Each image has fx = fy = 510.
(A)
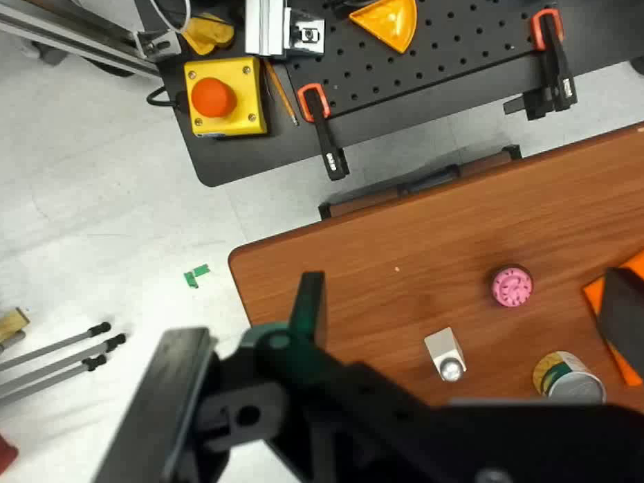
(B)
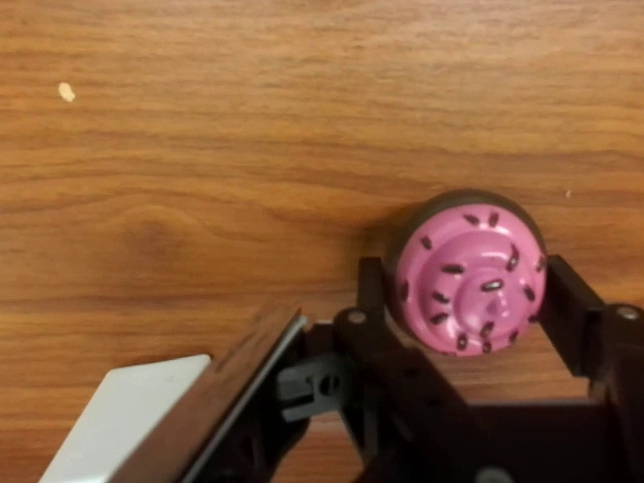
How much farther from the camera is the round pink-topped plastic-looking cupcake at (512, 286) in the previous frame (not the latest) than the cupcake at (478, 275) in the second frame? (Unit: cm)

45.0 cm

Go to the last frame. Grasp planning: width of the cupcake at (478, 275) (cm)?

4.6 cm

